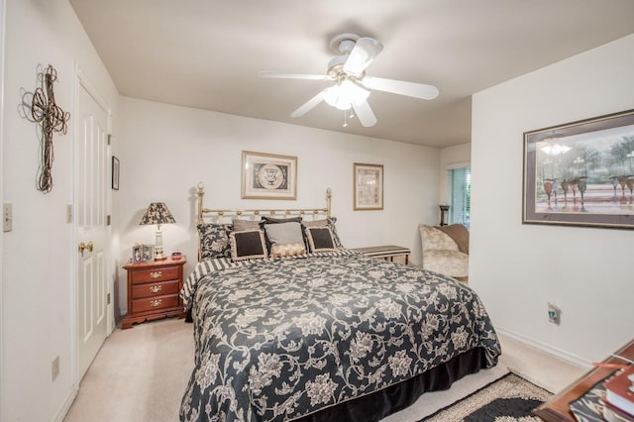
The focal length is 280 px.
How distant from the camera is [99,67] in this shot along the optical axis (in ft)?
7.57

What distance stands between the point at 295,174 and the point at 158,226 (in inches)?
74.2

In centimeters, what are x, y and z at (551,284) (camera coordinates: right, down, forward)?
(204, 64, 242)

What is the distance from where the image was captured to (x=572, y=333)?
2279 mm

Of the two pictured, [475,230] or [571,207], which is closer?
[571,207]

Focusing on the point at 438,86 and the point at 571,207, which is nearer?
the point at 571,207

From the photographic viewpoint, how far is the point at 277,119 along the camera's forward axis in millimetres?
3842

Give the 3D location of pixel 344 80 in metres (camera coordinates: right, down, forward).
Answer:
(0.20, -0.95, 2.03)

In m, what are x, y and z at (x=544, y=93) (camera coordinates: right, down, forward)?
(2.00, -1.03, 2.44)

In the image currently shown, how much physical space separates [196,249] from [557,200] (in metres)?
3.76

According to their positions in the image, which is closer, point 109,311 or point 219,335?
point 219,335

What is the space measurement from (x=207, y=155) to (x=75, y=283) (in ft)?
6.87

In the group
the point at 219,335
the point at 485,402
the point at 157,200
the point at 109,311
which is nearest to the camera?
the point at 219,335

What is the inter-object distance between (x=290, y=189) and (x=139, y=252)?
201 cm

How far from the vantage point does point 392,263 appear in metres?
2.74

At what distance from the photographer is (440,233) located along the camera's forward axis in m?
4.86

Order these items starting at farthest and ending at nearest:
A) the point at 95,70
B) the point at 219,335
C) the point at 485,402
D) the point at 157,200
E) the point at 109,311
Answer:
1. the point at 157,200
2. the point at 109,311
3. the point at 95,70
4. the point at 485,402
5. the point at 219,335

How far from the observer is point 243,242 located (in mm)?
2910

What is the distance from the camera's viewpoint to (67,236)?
5.65 feet

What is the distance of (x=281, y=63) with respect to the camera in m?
2.37

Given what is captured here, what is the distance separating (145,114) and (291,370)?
3210 millimetres

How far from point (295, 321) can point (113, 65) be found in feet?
8.74

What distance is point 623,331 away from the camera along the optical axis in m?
2.02
